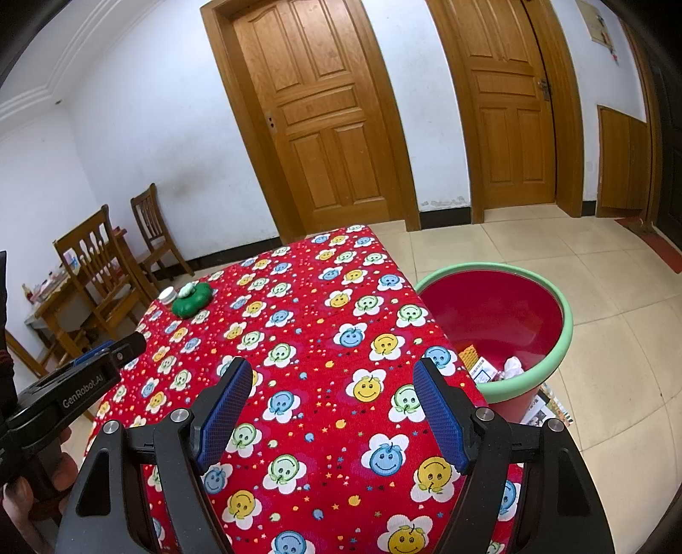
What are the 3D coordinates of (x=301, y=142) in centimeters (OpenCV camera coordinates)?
(-23.3, -102.7, 160.0)

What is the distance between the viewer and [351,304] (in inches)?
13.28

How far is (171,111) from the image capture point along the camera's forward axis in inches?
50.96

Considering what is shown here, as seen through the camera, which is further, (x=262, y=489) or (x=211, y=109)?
(x=211, y=109)

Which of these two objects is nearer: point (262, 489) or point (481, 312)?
point (262, 489)

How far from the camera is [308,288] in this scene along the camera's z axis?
0.399m

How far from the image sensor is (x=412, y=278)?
4.170 feet

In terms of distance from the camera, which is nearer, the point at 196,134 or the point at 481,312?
the point at 481,312

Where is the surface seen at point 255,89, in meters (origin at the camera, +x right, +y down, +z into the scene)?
(-0.557, -1.403, 1.365)

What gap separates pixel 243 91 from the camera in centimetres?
127.2

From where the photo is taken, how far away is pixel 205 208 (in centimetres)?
178.7

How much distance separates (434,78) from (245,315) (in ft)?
5.041

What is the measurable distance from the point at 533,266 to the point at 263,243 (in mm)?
1797

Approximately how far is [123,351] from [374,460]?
206mm

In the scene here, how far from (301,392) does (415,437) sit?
4.74 inches

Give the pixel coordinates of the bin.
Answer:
(567, 328)

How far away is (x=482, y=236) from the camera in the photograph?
1.400 m

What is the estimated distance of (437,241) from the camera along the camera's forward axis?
4.876 feet
